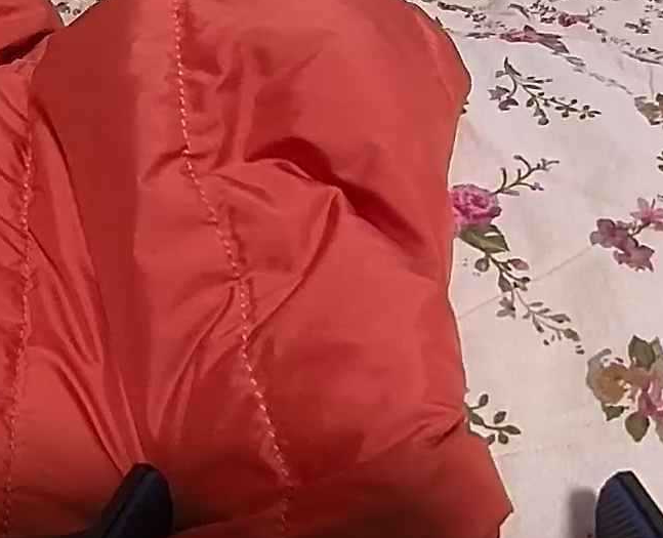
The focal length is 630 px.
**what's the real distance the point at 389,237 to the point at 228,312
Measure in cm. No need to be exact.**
4 cm

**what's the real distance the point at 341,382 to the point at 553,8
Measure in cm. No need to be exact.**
43 cm

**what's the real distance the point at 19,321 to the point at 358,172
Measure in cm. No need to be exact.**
8 cm

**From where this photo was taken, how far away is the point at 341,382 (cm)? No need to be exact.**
10 cm

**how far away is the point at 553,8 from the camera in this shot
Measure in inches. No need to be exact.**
17 in

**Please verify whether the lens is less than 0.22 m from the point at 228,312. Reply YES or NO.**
YES

